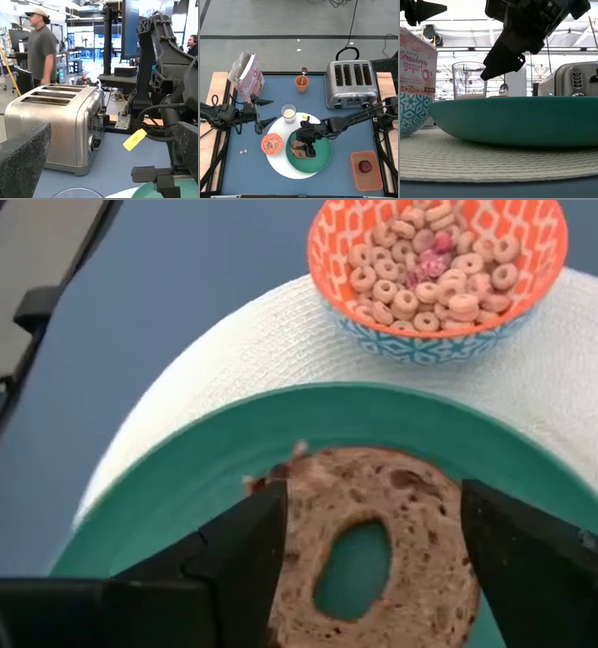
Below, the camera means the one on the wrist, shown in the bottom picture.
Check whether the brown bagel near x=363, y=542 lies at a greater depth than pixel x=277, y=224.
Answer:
no
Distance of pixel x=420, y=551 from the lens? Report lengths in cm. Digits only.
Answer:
15.1
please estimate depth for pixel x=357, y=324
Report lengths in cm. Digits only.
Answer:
17.3
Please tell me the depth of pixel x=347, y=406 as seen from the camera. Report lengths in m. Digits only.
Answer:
0.181
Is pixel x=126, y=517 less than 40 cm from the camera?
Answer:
yes
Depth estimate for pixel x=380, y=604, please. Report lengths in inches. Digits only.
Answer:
5.9
